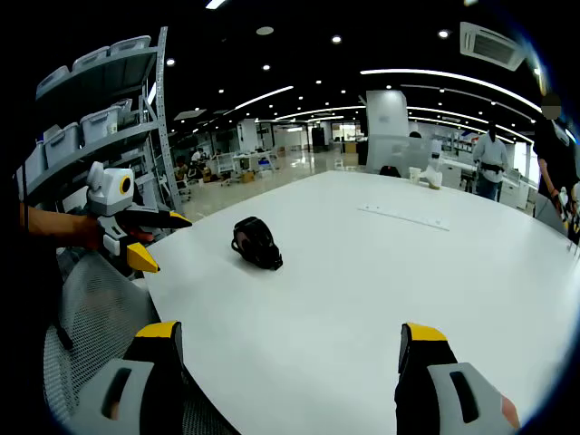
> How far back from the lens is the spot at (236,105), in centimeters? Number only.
448.5
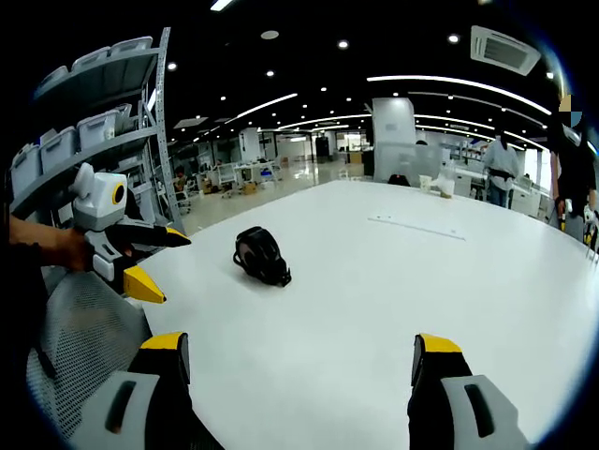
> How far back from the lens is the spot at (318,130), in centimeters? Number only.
492.0
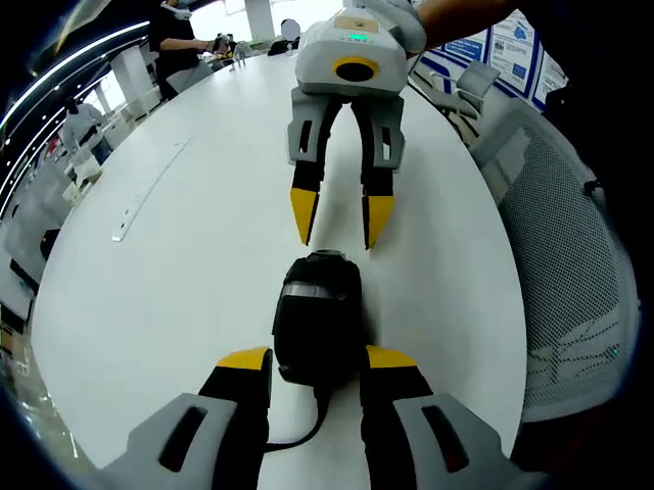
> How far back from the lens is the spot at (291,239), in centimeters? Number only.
22.6
